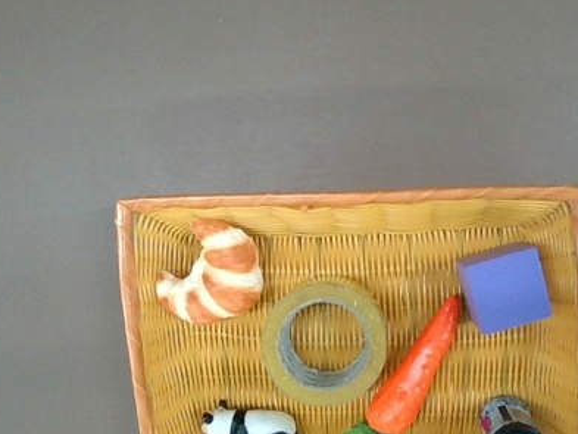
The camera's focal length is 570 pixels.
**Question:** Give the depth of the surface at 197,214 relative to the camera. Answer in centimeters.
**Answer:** 51.2 cm

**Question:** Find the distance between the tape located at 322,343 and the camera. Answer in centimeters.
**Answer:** 54.2 cm

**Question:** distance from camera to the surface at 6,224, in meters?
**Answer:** 0.596 m

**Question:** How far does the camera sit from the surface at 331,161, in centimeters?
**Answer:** 53.8 cm

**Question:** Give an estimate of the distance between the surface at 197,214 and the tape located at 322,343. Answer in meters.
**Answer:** 0.168 m

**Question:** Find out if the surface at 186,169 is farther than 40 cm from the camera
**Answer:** yes

